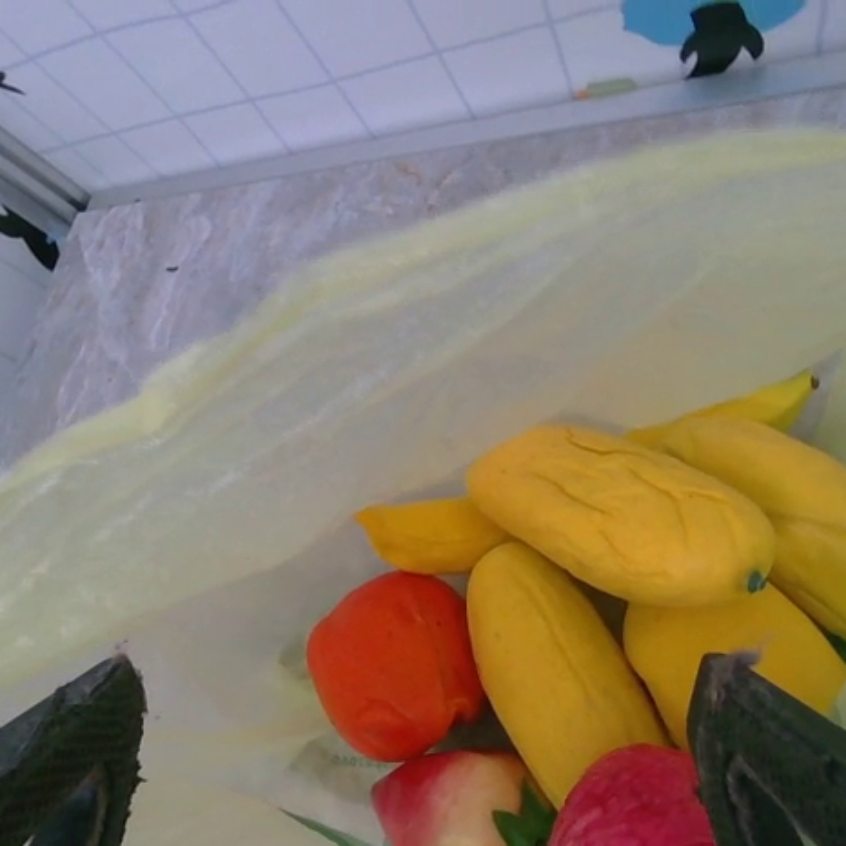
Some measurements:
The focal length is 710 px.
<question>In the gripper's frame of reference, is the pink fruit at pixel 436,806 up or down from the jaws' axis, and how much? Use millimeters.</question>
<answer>157 millimeters down</answer>
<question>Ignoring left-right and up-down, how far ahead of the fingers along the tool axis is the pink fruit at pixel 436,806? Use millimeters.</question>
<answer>99 millimeters</answer>
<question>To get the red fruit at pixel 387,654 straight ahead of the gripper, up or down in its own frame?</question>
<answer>down</answer>
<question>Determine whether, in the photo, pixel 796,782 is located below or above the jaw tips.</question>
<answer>below</answer>
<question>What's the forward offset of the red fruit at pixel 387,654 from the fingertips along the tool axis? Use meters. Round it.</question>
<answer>0.14 meters</answer>
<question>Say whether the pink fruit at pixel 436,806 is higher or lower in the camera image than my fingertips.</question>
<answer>lower</answer>
